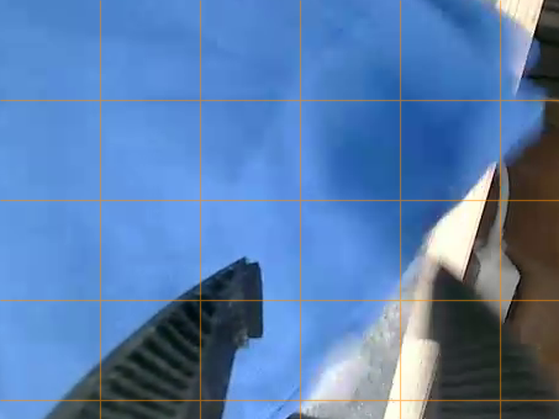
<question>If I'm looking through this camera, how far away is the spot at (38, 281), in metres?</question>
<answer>0.19 meters</answer>
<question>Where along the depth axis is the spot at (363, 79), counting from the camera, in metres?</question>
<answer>0.16 meters</answer>
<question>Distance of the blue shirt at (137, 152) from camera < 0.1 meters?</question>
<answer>no</answer>
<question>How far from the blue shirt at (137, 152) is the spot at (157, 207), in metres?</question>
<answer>0.02 meters</answer>
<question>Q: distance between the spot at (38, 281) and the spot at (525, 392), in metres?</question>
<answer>0.16 meters</answer>
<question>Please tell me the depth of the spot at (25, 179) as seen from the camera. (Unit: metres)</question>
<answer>0.18 meters</answer>
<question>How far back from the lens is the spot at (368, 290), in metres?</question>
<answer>0.18 meters</answer>
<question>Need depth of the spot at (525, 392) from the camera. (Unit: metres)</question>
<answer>0.09 meters</answer>
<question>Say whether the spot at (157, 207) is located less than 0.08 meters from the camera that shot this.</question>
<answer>no</answer>
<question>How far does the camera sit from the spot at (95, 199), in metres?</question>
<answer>0.18 meters</answer>
